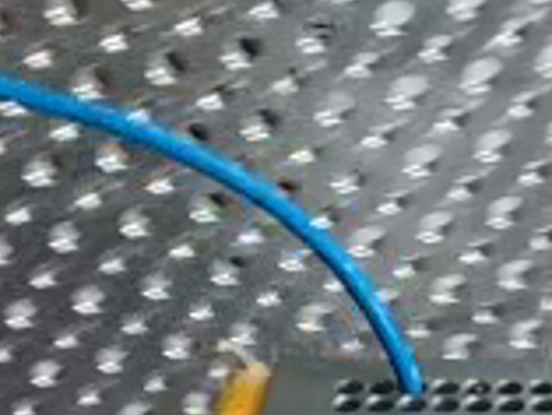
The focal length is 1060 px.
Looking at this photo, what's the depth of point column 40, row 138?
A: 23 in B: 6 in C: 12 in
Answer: C
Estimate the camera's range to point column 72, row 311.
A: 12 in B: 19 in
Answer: A
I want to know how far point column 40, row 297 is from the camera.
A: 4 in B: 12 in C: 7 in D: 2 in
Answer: B
